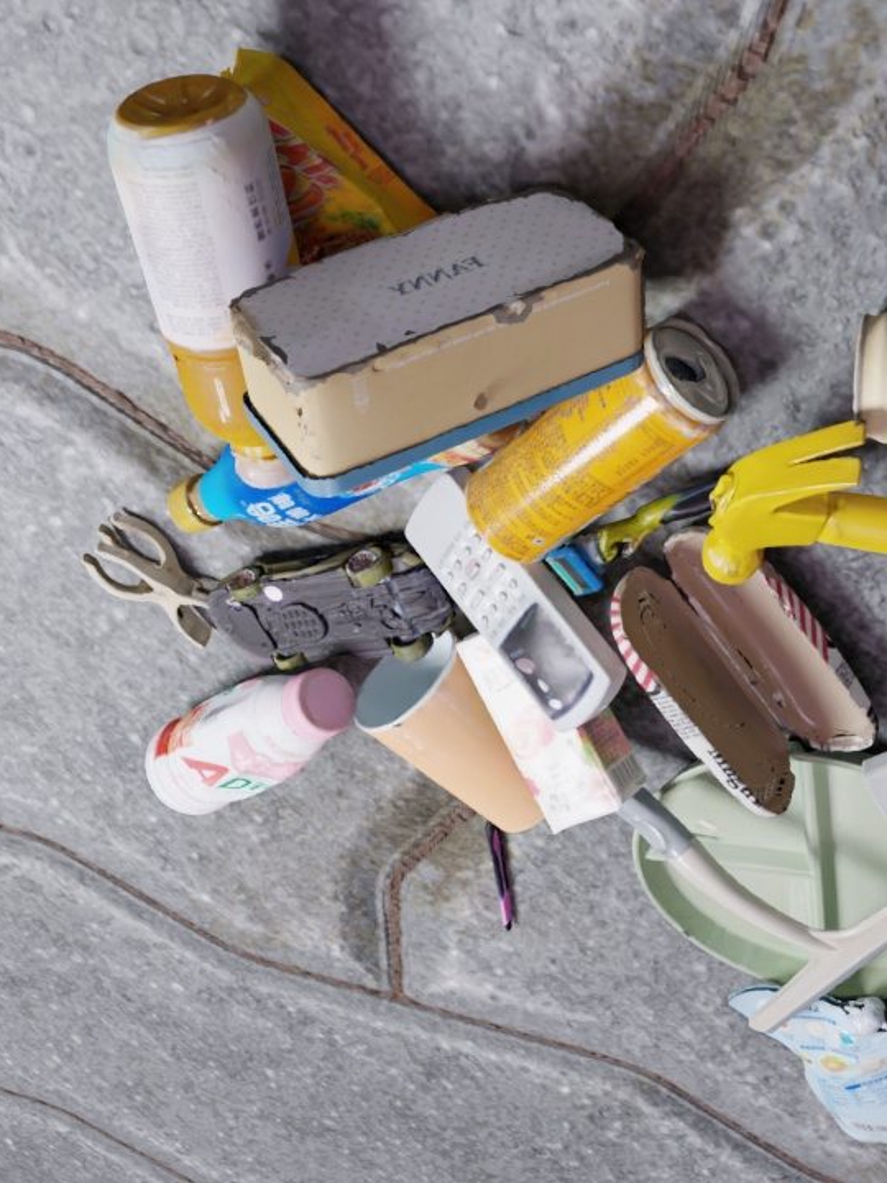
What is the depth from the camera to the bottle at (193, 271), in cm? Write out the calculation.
Edge pixels: (172, 78), (276, 487)
Actual size across the view ≈ 18.9 cm
Size in the image = √((276 - 172)² + (487 - 78)²) = 422 px
Focal length ≈ 1510 px
Distance = focal length · actual size / size in the image = 1510 · 18.9 / 422 = 67.6 cm
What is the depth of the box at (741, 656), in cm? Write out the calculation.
Edge pixels: (677, 533), (846, 752)
Actual size across the view ≈ 14.5 cm
Size in the image = √((846 - 677)² + (752 - 533)²) = 277 px
Distance = focal length · actual size / size in the image = 1510 · 14.5 / 277 = 79.0 cm
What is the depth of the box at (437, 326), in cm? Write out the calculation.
Edge pixels: (247, 411), (641, 250)
Actual size across the view ≈ 18.2 cm
Size in the image = √((641 - 247)² + (411 - 250)²) = 426 px
Distance = focal length · actual size / size in the image = 1510 · 18.2 / 426 = 64.5 cm
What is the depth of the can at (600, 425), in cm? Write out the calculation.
Edge pixels: (483, 539), (721, 347)
Actual size across the view ≈ 14.8 cm
Size in the image = √((721 - 483)² + (539 - 347)²) = 306 px
Distance = focal length · actual size / size in the image = 1510 · 14.8 / 306 = 73.0 cm
